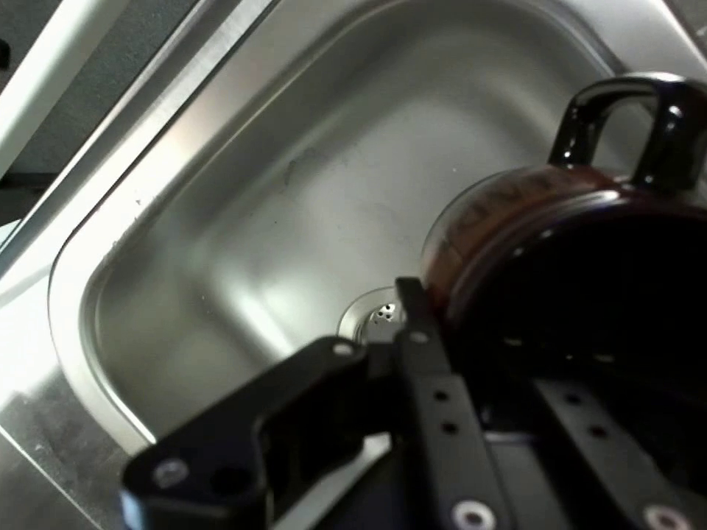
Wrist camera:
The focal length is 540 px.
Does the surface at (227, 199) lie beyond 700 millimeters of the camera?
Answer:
no
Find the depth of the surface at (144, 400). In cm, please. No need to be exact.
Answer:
39
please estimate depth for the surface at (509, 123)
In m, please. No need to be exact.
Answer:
0.37
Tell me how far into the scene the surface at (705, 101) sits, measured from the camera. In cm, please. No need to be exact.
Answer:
14
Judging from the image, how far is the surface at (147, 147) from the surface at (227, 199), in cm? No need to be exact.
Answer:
15
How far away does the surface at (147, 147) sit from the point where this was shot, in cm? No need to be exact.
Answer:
28
